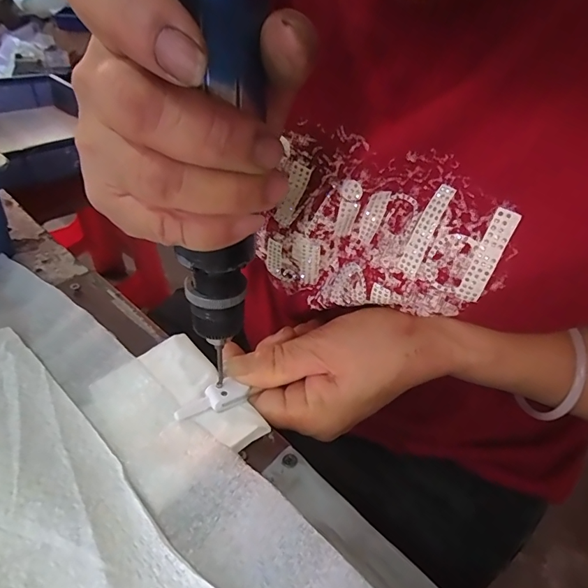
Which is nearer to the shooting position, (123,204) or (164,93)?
(164,93)

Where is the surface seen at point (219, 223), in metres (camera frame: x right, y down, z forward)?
(-0.026, -0.025, 0.149)

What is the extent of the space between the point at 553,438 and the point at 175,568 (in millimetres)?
300

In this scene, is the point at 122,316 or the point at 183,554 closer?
the point at 183,554

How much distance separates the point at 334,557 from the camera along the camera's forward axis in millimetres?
142

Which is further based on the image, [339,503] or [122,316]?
[122,316]

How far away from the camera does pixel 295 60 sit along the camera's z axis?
0.410 ft

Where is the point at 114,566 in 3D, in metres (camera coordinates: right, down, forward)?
(-0.069, 0.105, 0.164)

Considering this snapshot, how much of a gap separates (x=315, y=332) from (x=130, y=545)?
0.126 meters

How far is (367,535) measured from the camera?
0.182m

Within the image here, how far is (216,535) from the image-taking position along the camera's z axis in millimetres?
167

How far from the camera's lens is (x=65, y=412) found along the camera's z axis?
221 mm

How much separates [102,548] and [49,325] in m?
0.151

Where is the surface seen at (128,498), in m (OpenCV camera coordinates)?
(-0.073, 0.090, 0.187)

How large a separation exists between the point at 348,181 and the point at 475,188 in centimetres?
5.7

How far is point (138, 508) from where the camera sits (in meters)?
0.183

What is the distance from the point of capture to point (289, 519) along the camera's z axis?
156 millimetres

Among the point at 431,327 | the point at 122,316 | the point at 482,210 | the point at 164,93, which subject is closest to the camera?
the point at 164,93

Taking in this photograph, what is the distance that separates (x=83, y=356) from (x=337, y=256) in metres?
0.160

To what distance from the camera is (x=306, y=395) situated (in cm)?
22.4

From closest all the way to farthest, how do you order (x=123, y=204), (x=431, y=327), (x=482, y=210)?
(x=123, y=204) → (x=482, y=210) → (x=431, y=327)

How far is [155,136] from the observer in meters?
0.124

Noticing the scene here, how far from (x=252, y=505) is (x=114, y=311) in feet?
0.577
